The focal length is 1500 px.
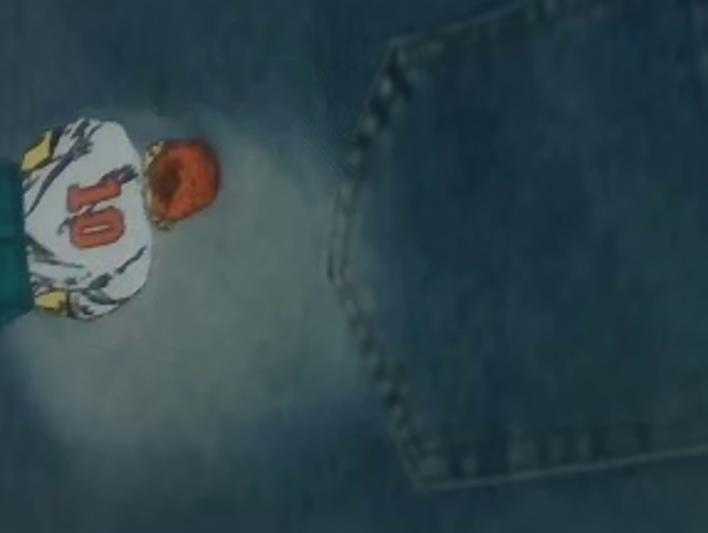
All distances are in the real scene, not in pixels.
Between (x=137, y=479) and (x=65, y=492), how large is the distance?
0.029m

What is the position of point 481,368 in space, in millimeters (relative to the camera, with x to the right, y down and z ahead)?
(30, 24, 354)

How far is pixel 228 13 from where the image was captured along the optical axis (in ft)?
1.338

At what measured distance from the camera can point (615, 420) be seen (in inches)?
12.92

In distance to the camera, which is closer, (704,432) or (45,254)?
(704,432)

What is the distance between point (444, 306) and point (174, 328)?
0.299 feet

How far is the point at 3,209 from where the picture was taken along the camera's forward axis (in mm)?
464

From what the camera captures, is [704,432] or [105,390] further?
[105,390]

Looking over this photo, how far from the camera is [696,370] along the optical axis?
315 millimetres

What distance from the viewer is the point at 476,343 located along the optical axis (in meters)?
0.356

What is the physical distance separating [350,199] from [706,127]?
10.3cm

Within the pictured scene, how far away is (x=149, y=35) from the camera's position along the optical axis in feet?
1.400

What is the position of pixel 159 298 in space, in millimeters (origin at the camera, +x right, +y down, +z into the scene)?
(-53, 9, 425)

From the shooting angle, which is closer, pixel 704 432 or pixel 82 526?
pixel 704 432

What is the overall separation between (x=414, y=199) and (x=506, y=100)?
3.5 centimetres

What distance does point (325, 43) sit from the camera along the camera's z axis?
38.9cm

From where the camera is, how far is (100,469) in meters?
0.432

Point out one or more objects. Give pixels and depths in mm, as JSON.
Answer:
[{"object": "pocket", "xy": [580, 202], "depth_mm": 341}]
